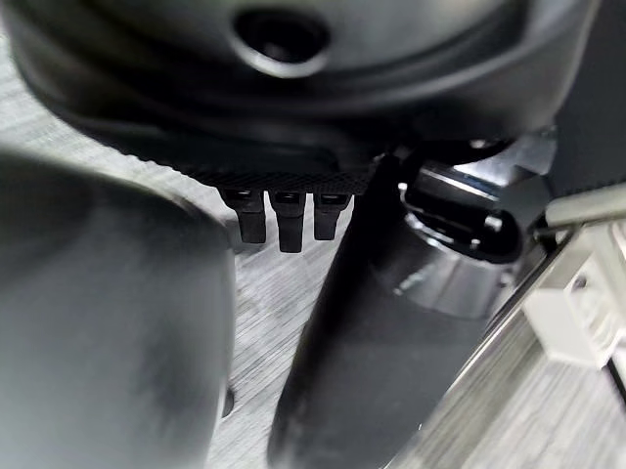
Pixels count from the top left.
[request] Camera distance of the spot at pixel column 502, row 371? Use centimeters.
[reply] 89.9
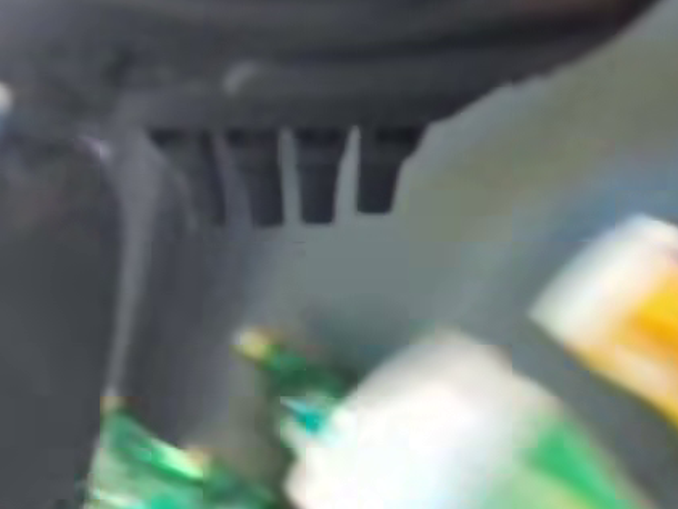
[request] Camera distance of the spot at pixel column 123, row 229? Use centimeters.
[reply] 7.4
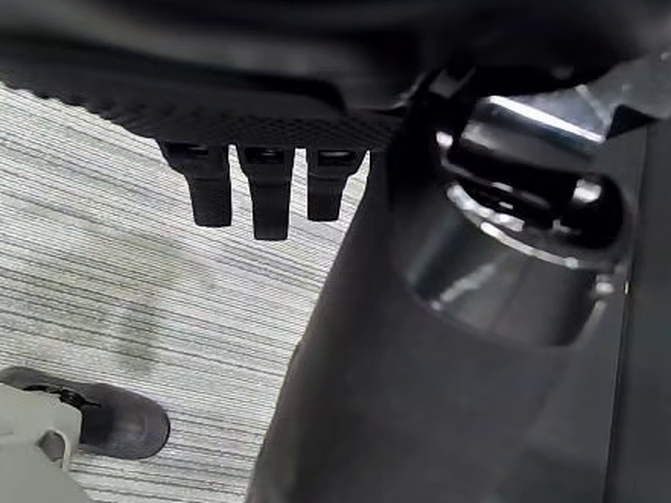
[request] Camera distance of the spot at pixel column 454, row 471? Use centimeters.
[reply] 8.3
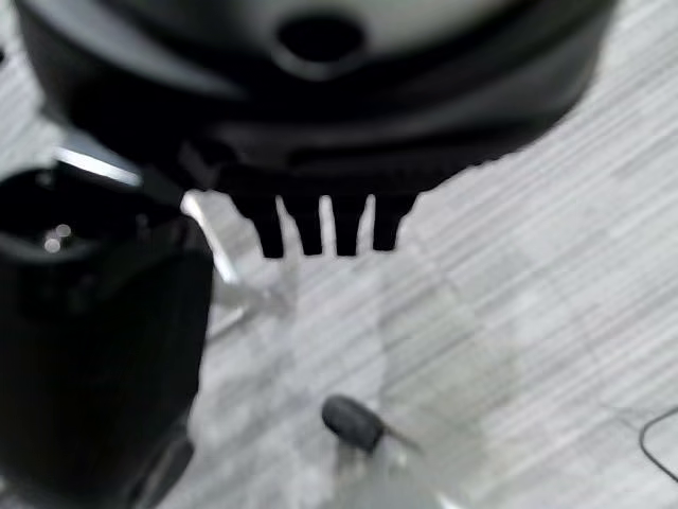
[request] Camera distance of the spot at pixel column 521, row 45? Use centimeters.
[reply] 4.6
